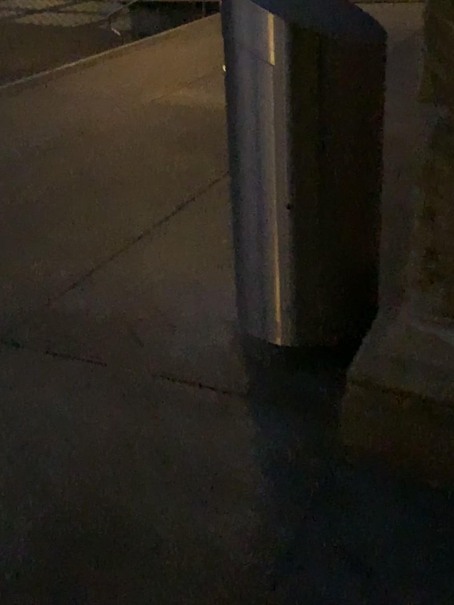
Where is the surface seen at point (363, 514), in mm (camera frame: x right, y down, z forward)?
(348, 535, 2029)

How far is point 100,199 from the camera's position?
13.4 ft

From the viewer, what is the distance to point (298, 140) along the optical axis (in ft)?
7.41

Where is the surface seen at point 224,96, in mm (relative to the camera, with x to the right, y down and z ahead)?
(-7, -625, 2329)

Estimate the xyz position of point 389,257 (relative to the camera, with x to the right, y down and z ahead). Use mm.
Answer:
(501, -138, 2394)

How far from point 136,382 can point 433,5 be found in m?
1.49

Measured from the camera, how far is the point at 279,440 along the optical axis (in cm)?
230

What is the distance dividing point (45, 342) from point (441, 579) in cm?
160

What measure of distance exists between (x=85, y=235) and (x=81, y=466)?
1.66 meters

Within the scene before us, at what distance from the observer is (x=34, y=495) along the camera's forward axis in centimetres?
214

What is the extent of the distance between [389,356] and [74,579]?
0.97 meters

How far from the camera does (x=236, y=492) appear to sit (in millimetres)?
2127

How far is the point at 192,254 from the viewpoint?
3.45 m

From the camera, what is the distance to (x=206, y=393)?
2523 millimetres

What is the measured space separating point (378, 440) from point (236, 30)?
124cm

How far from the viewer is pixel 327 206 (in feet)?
7.86

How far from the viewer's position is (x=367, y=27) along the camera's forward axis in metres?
2.25

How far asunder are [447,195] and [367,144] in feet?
1.65
